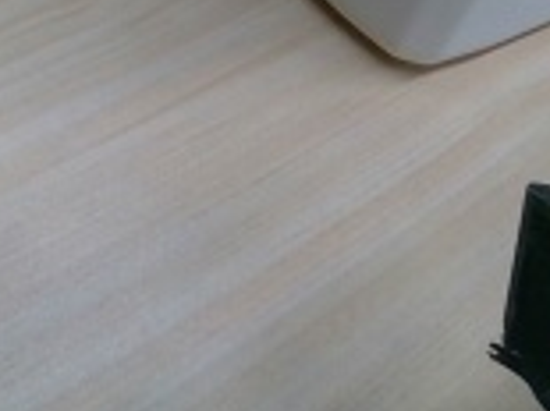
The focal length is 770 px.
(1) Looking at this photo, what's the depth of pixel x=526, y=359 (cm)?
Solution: 10.1 centimeters.
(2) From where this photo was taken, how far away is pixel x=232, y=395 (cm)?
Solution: 14.1 centimeters.
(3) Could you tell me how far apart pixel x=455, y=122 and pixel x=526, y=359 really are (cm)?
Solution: 10.7 centimeters.
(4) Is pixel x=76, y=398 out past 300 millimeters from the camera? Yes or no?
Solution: No.
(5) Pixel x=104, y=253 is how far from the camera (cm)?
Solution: 15.0 centimeters.
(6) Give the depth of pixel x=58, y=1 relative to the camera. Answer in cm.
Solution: 18.9 centimeters.
